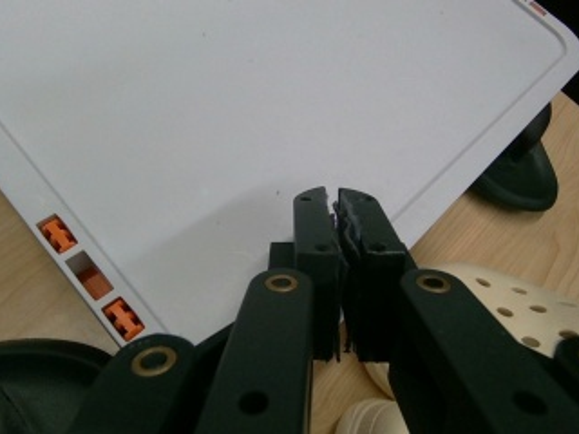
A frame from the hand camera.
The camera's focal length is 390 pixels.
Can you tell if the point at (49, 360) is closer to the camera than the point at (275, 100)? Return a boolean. False
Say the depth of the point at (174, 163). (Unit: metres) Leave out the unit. 0.098
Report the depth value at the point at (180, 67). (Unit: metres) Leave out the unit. 0.117
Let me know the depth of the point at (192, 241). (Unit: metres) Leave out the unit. 0.099
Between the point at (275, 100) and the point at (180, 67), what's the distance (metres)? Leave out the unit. 0.030
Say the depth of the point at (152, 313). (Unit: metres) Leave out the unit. 0.092
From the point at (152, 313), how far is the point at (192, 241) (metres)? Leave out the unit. 0.020
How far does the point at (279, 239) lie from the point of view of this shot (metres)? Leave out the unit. 0.096
